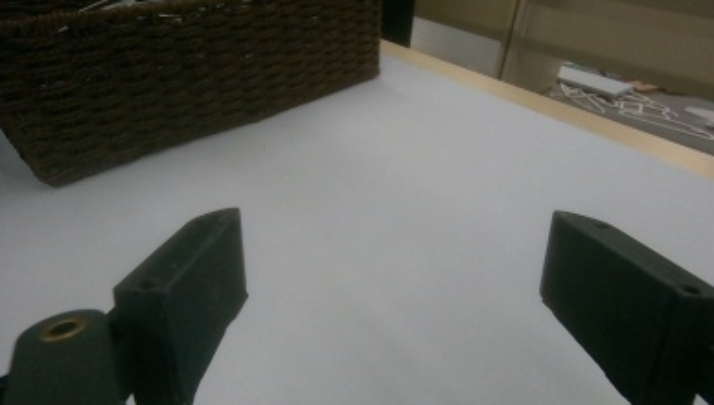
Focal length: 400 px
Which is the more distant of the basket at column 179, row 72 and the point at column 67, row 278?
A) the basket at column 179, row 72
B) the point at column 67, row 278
A
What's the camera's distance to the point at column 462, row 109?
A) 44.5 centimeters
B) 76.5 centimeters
A
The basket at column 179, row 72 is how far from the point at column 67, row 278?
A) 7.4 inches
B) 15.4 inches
A
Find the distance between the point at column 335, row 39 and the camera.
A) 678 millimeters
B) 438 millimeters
B
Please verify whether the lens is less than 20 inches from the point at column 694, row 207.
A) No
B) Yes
B
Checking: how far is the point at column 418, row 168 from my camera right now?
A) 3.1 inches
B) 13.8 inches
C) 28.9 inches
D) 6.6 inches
B
